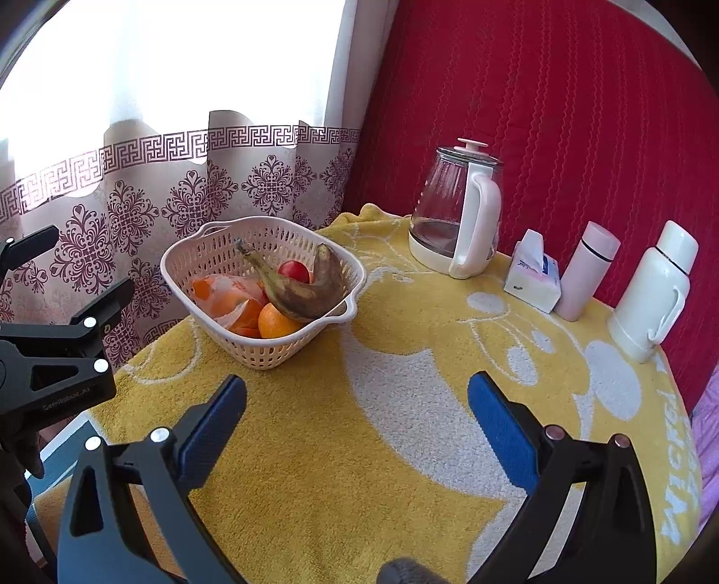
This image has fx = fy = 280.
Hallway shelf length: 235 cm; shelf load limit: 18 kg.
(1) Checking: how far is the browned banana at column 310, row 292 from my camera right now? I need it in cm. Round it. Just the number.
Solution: 20
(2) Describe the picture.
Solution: A robot gripper faces a table covered in a yellow and white cloth, with a basket of fruit, a glass kettle, a small box, a pink bottle and a white jug in front of a patterned curtain and a red backdrop.
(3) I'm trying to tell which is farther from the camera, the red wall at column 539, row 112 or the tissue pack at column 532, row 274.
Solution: red wall
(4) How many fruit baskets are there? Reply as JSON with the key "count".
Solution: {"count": 1}
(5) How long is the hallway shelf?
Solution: The hallway shelf is 235 cm long.
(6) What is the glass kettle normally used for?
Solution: It is normally used for boiling water.
